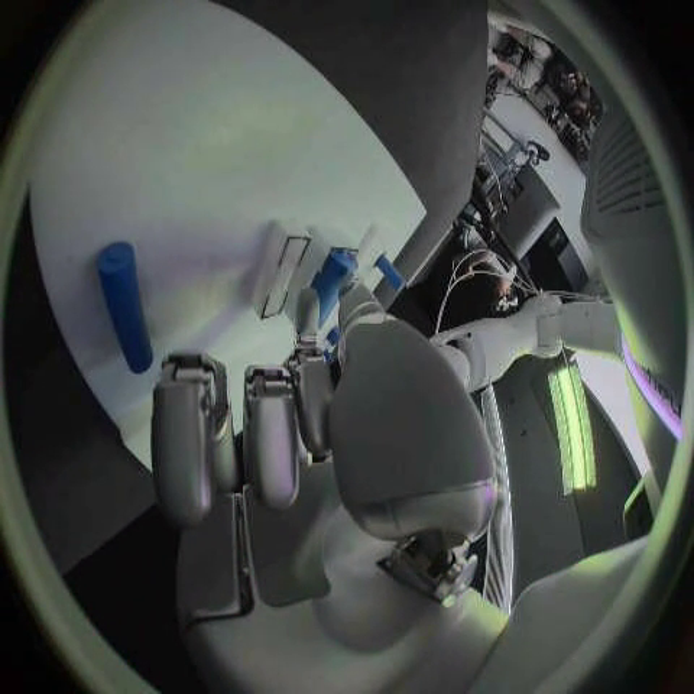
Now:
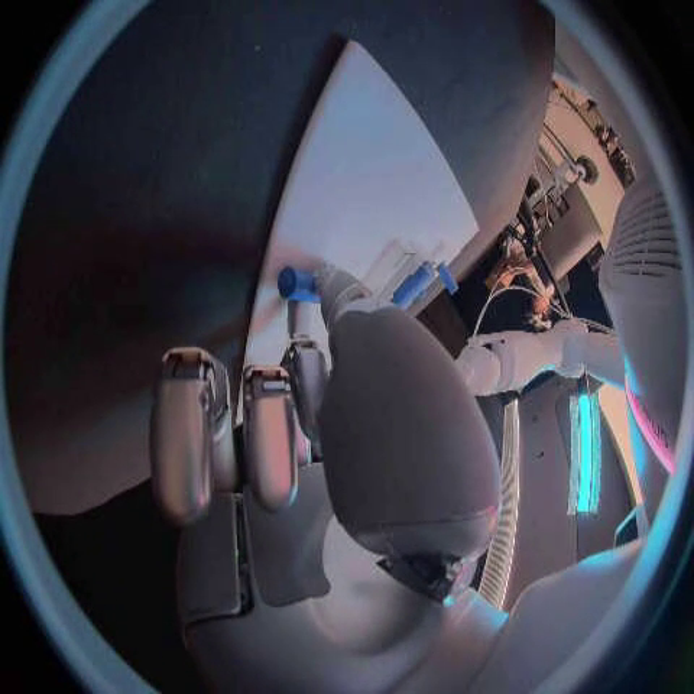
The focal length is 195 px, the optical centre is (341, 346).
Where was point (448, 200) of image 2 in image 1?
[359, 157]
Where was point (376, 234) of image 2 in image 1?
[227, 223]
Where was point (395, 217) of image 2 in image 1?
[252, 188]
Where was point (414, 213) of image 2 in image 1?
[293, 178]
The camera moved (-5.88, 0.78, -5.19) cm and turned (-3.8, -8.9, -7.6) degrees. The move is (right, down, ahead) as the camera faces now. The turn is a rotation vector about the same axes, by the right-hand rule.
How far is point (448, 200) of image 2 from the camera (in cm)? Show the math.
Match in image 1: (359, 157)
Lens distortion: too large to triangulate
Depth by eye ≈ 14.3 cm
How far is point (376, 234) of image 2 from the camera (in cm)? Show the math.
Match in image 1: (227, 223)
Lens distortion: too large to triangulate
Depth by eye ≈ 12.9 cm
